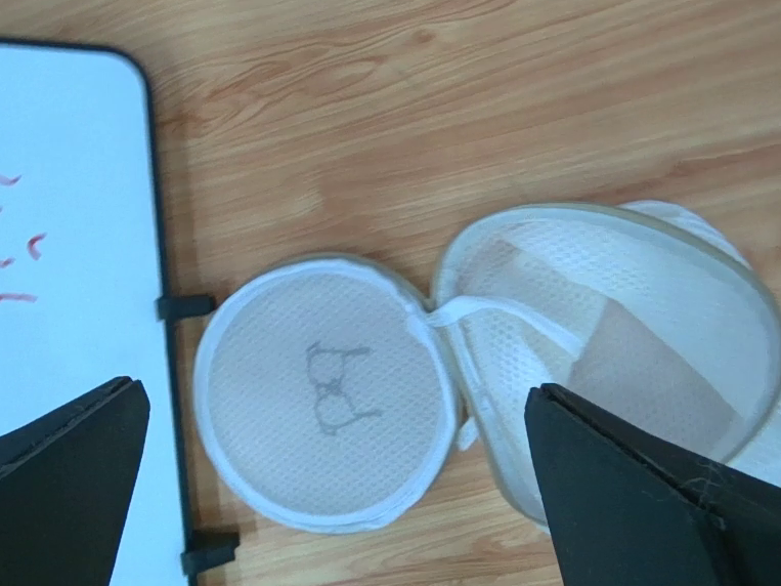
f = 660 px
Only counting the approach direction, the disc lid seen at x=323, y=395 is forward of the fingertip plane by 131 millimeters.
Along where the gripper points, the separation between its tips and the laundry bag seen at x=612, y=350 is 111 millimeters.
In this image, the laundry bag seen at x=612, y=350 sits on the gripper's right.
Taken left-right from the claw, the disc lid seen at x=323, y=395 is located 7 millimeters left.
